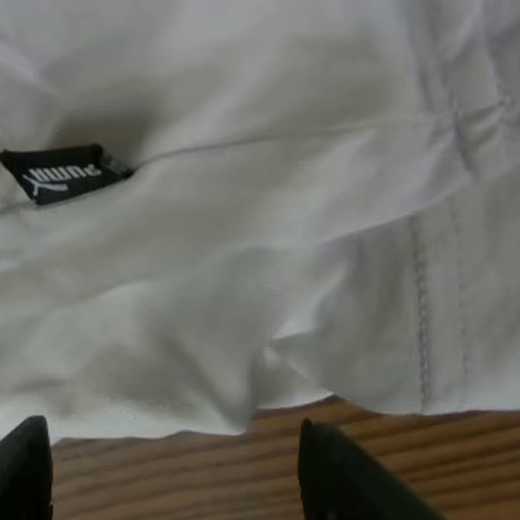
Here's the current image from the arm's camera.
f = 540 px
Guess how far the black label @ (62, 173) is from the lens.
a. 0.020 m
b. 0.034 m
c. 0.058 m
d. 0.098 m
d
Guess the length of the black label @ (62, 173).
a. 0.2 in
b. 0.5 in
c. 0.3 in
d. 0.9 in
d
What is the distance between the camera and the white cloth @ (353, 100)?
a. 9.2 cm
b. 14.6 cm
a
